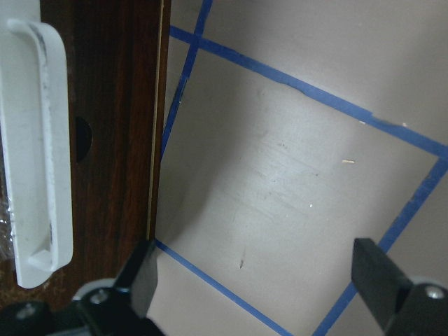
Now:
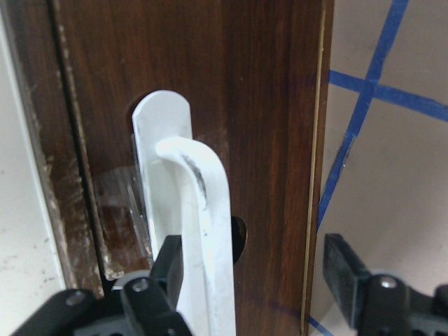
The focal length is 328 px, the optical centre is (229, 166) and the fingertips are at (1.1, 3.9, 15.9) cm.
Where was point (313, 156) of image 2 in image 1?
[156, 92]
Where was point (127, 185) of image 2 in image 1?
out of view
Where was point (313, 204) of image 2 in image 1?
[157, 134]
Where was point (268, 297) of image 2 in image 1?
[113, 205]
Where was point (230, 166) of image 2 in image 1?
[76, 71]
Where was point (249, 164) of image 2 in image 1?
[95, 76]
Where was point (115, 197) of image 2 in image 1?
out of view
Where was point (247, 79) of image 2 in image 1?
[94, 6]
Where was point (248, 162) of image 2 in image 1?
[94, 74]
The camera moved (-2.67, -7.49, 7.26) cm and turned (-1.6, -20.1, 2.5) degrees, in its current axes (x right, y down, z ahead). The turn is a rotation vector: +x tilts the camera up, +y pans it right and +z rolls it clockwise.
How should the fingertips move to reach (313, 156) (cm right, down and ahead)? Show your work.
Match in image 1: (156, 92)
Lens distortion: small
With the camera's turn undone = (156, 92) rotated by (1.6, 20.1, -2.5) degrees = (269, 84)
Parallax in y = 84 - 156 = -72 px
Pixels from centre = 84 - 166 = -82 px
Depth = (focal length * move down - pixels from centre * move ahead) / parallax = (328 * (-7.49) - (-82) * 7.26) / (-72) = (-2456.72 - (-595.32)) / (-72) = -1861.4 / (-72) = 25.9 cm
Right of the camera = (x - centre x) * depth / focal length = (313 - 229) * 25.9 / 328 = 6.6 cm
Down from the camera = (y - centre y) * depth / focal length = (156 - 166) * 25.9 / 328 = -0.8 cm
Offset = (right, down, depth) - fingertips = (6.6, -0.8, 25.9) - (1.1, 3.9, 15.9) = (5.5, -4.7, 10.0) cm
Between the fingers? no
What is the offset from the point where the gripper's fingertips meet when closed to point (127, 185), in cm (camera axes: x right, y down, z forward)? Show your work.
Match in image 1: out of view, so can't triangulate
Estimated depth ≈ 14.2 cm
Right of the camera = (x - centre x) * depth / focal length = (127 - 229) * 14.2 / 328 = -4.4 cm
Down from the camera = (y - centre y) * depth / focal length = (185 - 166) * 14.2 / 328 = 0.8 cm
Offset = (right, down, depth) - fingertips = (-4.4, 0.8, 14.2) - (1.1, 3.9, 15.9) = (-5.5, -3.1, -1.7) cm
Between the fingers? no
